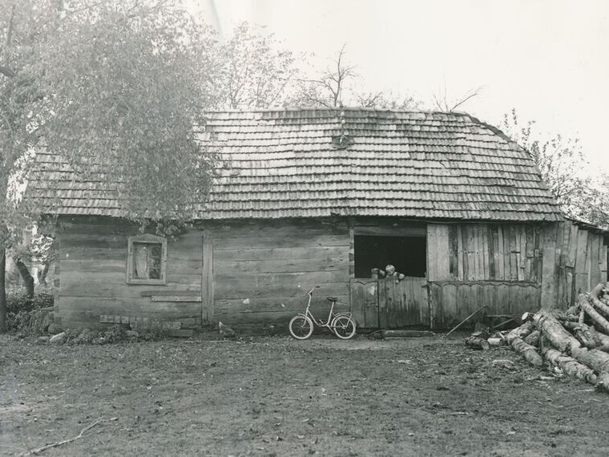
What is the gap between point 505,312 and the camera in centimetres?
1472

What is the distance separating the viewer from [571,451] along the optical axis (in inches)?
236

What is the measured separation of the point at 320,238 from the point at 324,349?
119 inches

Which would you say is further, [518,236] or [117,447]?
[518,236]

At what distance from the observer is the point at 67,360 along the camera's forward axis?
37.1 ft

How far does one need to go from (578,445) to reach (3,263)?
40.4 ft

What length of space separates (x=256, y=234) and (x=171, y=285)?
7.09ft

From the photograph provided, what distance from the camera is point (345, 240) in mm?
14683

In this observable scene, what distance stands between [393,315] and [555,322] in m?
4.26

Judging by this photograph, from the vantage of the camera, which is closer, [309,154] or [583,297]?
[583,297]

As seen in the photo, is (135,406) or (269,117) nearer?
(135,406)

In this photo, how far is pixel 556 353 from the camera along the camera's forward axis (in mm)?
10030

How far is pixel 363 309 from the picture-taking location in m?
14.6

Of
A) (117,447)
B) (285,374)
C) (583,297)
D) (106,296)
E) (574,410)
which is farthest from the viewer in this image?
(106,296)

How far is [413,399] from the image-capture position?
8091 mm

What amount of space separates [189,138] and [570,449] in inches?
323

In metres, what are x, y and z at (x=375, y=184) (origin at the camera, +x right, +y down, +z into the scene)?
(1.61, -0.99, 15.01)

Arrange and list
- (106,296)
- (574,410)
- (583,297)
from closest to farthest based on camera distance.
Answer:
1. (574,410)
2. (583,297)
3. (106,296)

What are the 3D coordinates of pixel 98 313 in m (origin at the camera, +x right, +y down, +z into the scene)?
(-4.50, 1.84, 14.40)

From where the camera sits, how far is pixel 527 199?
15.0 meters

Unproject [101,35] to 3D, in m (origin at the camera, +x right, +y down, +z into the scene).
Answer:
(-3.06, -2.90, 9.96)

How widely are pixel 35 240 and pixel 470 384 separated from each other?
13.0m

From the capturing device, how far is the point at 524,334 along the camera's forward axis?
461 inches
